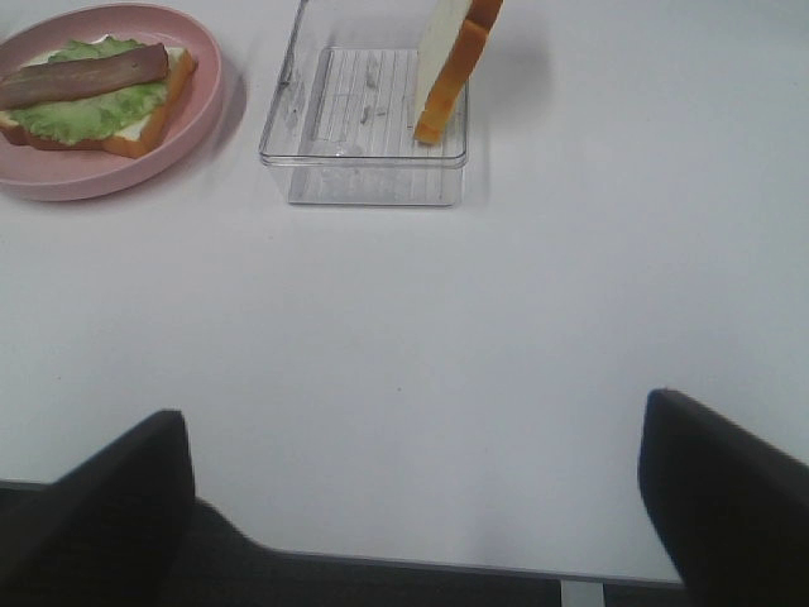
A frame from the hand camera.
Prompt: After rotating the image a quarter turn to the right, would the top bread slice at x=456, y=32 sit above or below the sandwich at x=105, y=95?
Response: below

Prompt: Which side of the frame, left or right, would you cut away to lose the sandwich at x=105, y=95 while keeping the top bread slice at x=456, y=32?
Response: left

